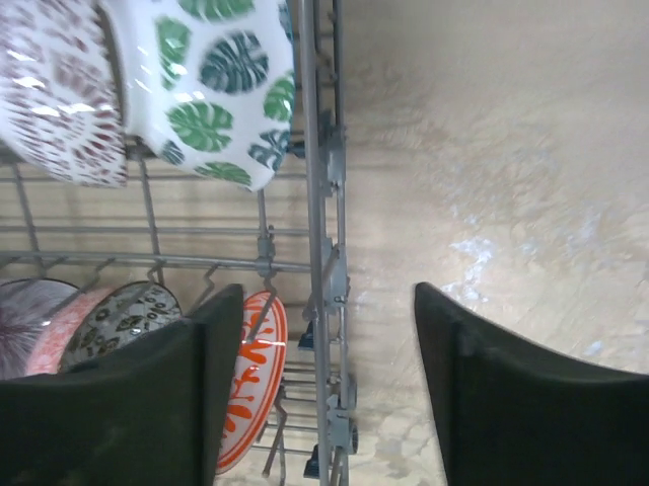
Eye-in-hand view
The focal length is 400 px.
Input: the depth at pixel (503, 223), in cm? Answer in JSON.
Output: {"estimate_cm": 29.6}
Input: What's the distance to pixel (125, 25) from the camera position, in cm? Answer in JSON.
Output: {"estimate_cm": 14.9}
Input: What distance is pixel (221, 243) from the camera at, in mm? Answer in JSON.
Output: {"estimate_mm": 335}
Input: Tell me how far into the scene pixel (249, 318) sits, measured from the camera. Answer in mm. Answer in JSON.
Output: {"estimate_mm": 284}
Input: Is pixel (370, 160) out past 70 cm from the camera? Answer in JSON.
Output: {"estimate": false}
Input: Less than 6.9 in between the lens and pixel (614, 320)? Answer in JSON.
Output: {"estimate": false}
